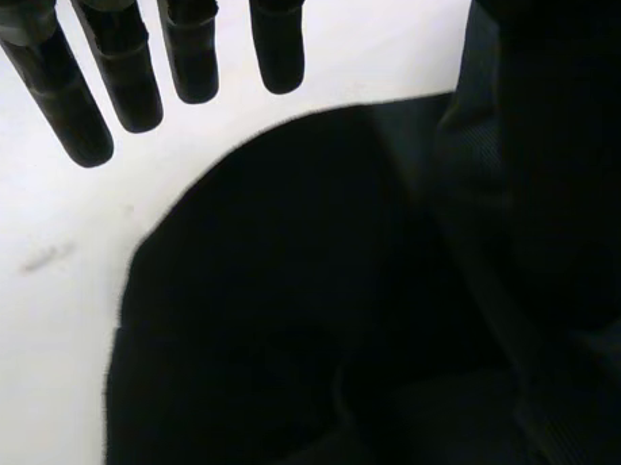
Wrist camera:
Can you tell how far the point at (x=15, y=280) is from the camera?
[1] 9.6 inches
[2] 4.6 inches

1

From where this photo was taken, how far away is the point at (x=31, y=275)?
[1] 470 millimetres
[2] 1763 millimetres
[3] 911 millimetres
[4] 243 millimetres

4

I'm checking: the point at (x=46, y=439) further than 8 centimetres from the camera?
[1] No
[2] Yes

2

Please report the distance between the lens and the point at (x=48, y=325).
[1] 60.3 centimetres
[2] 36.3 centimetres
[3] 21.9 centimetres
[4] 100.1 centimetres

3

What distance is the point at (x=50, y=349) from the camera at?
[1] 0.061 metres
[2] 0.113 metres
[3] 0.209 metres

3

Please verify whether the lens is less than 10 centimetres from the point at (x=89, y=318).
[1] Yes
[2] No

2

